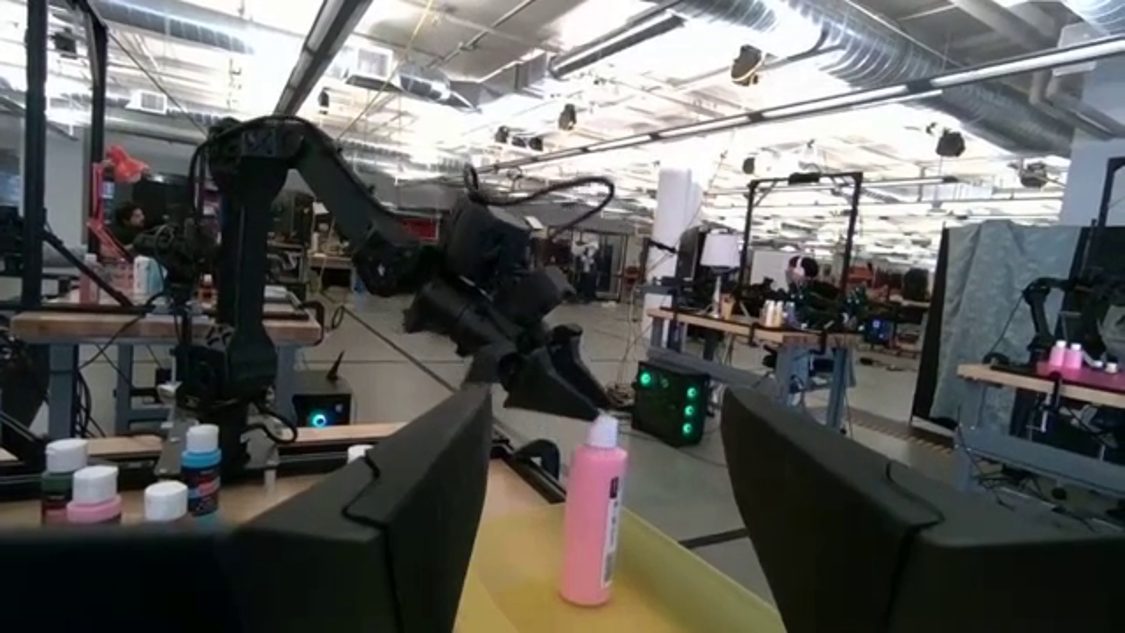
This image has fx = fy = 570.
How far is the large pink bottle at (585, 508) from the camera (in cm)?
50.4
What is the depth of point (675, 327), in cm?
405.6
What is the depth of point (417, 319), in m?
0.569
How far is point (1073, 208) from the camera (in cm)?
430.6
